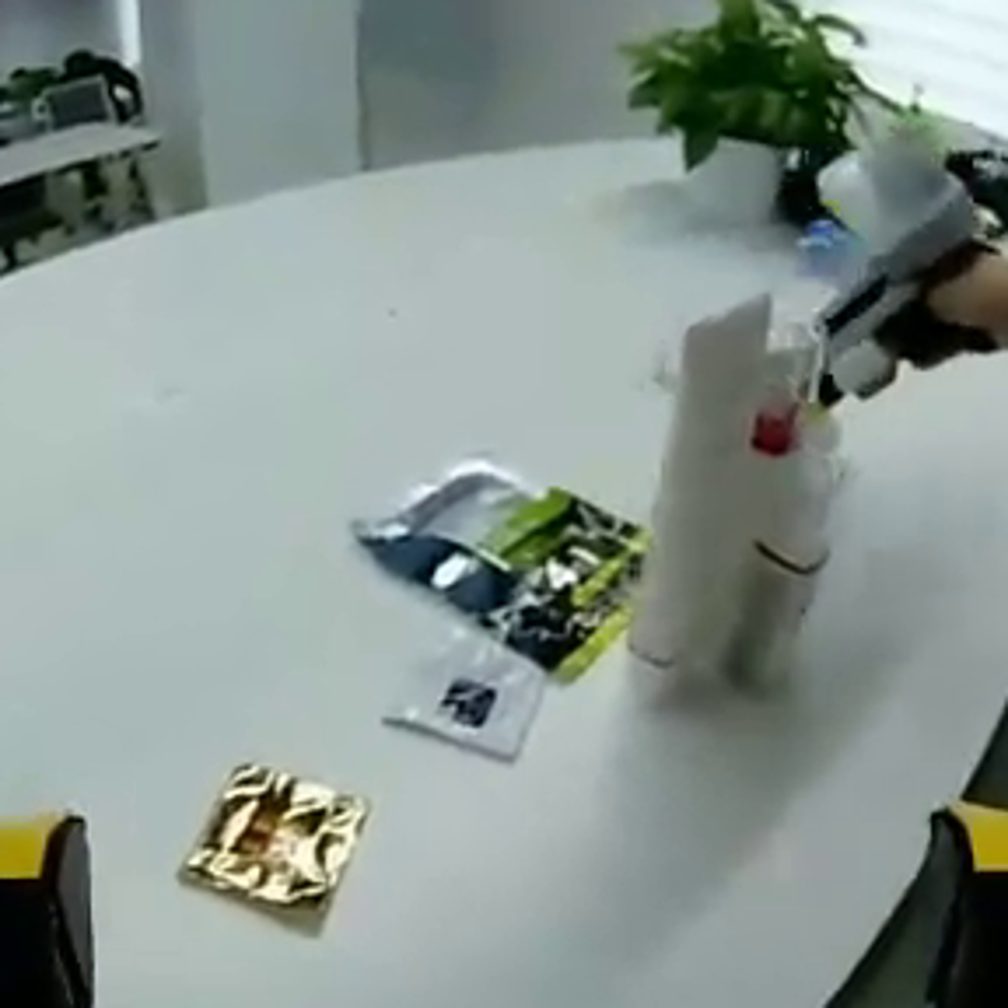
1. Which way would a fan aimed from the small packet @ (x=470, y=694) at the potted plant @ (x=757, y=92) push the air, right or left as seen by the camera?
right
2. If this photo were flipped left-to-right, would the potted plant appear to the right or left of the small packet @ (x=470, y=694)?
left
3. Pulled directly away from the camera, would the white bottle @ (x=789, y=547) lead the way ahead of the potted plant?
no
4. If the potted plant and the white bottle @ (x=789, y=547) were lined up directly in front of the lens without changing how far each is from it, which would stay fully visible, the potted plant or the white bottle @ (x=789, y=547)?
the white bottle
